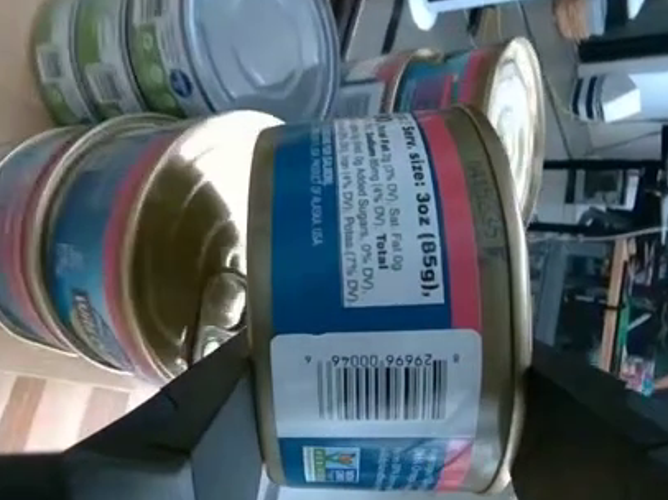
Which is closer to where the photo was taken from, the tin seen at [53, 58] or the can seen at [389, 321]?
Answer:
the can
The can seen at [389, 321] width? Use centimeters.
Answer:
4 cm
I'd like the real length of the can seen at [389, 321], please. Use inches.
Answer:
3 in
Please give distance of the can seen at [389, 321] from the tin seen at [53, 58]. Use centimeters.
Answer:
19 cm
